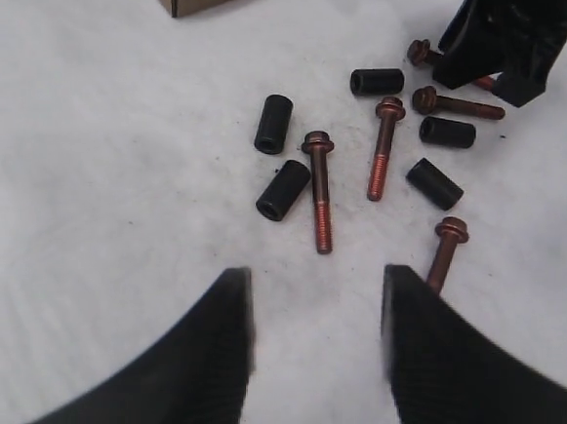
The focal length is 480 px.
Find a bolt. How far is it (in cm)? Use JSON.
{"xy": [319, 190], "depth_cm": 27.7}
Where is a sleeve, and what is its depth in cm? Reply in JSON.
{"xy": [283, 189], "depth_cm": 26.5}
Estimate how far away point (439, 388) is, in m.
0.08
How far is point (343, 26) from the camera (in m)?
0.35
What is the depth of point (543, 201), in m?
0.33
